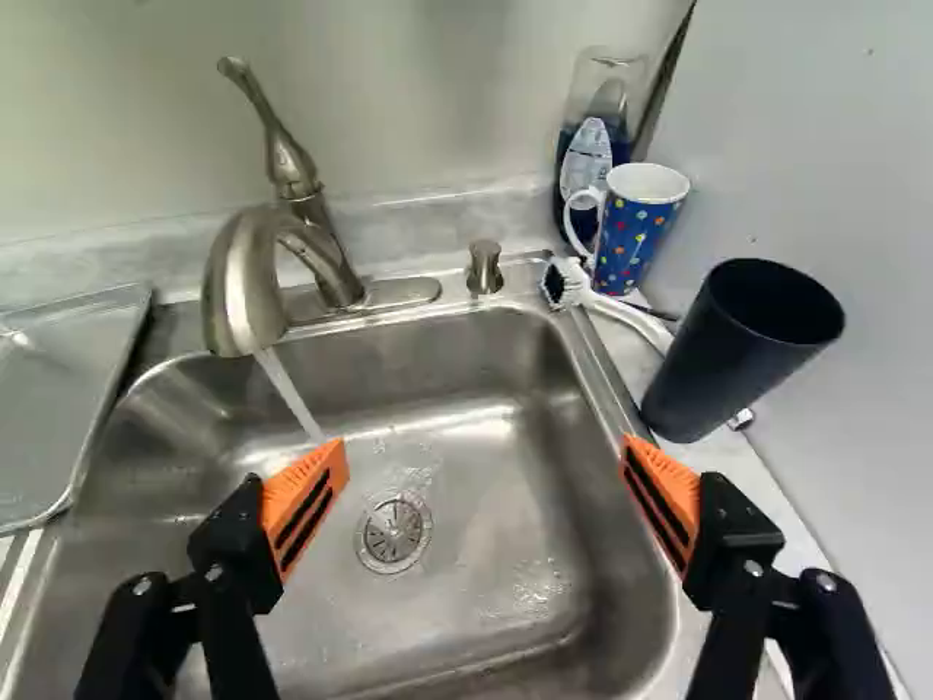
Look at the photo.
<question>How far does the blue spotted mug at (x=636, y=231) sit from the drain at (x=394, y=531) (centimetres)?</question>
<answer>51.5 centimetres.</answer>
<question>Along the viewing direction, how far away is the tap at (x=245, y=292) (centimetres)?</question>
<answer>21.5 centimetres.</answer>
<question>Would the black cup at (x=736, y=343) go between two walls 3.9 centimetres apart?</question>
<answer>No.</answer>
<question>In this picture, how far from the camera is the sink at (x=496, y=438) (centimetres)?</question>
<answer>57.5 centimetres.</answer>
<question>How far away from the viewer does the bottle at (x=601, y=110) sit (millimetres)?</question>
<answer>392 millimetres.</answer>
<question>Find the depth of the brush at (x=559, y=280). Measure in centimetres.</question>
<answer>44.0 centimetres.</answer>
